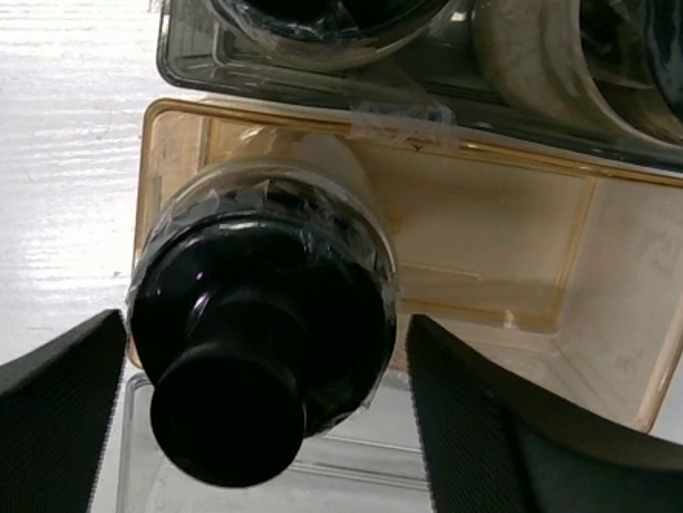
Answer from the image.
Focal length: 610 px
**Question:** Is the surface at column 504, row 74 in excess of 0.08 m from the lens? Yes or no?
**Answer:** yes

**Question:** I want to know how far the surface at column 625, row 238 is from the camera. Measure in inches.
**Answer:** The surface at column 625, row 238 sits about 8.6 in away.

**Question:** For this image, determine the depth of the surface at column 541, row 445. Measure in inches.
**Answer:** Maybe 3.0 in.

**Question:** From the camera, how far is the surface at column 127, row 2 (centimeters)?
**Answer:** About 20.0 cm.

